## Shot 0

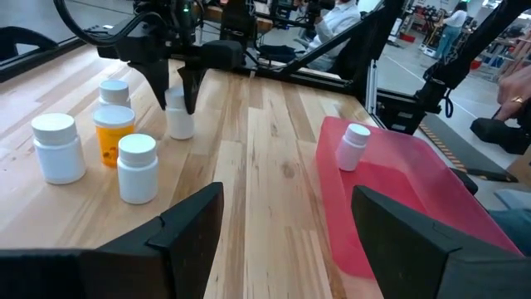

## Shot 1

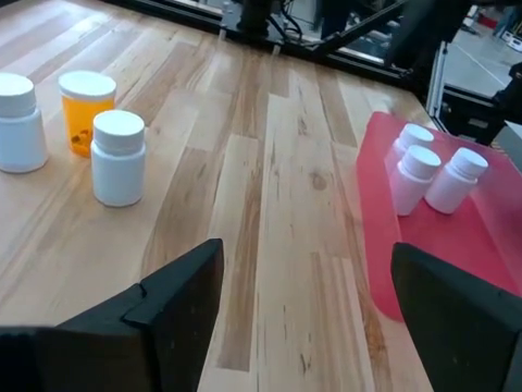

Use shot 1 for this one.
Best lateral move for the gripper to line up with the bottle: right.
